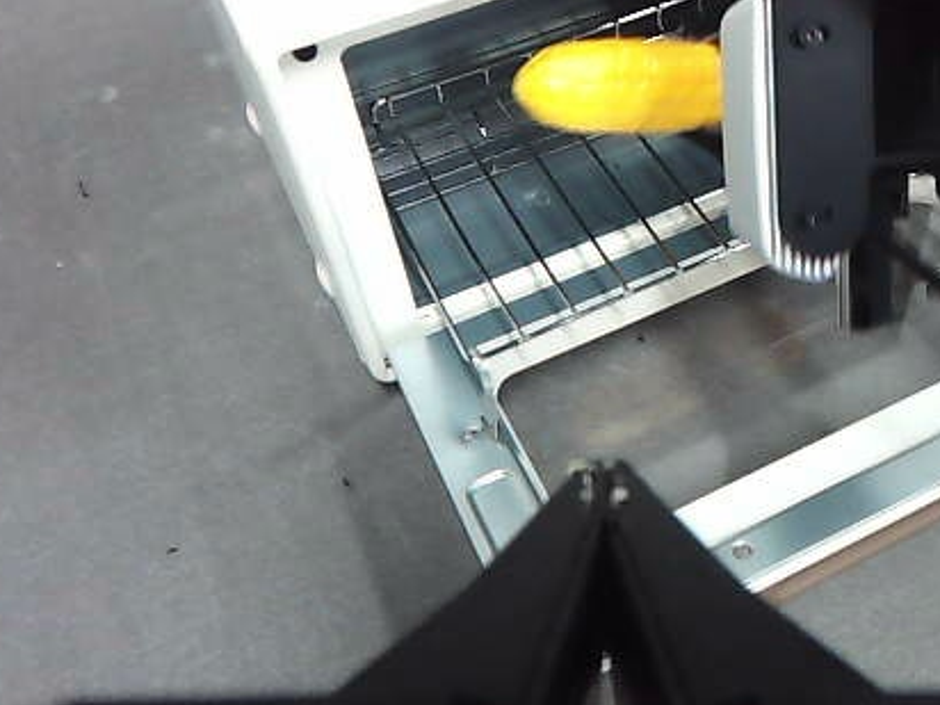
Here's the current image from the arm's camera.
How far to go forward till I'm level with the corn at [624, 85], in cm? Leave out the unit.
22.6

